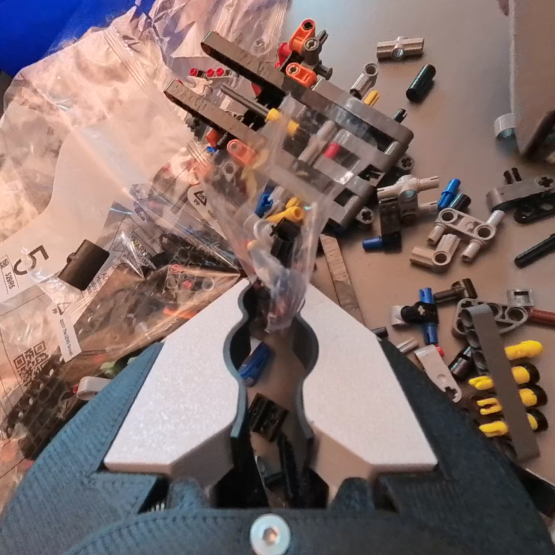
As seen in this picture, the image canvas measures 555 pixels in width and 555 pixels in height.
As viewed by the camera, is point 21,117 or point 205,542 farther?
point 21,117

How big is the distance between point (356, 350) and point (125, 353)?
11.0 centimetres

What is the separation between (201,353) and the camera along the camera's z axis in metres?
0.088

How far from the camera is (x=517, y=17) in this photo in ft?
0.384

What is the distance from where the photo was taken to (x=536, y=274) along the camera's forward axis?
0.437 feet

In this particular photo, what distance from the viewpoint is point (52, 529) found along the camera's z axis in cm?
4.8

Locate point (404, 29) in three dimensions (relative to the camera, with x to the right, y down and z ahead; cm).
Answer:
(7.3, -14.1, 20.7)

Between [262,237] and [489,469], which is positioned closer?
[489,469]

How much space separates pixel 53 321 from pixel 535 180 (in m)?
0.225

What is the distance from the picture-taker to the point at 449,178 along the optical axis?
162mm

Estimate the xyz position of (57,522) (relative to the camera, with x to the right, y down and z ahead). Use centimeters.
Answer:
(-3.7, 4.2, 4.9)

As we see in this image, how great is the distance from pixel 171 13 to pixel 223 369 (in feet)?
0.876

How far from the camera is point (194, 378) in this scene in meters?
0.079

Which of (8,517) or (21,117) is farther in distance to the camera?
(21,117)

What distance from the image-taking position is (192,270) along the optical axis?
156 millimetres

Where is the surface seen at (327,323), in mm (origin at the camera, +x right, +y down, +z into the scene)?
(15, 16, 101)

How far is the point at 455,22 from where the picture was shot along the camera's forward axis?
0.644ft

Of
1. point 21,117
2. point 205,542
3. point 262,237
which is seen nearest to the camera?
point 205,542

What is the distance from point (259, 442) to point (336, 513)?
10.2 centimetres

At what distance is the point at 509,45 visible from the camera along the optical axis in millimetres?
179

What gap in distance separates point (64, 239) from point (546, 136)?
0.232 m

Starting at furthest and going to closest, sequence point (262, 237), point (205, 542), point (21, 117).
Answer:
point (21, 117) > point (262, 237) > point (205, 542)

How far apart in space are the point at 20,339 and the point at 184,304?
0.083 meters
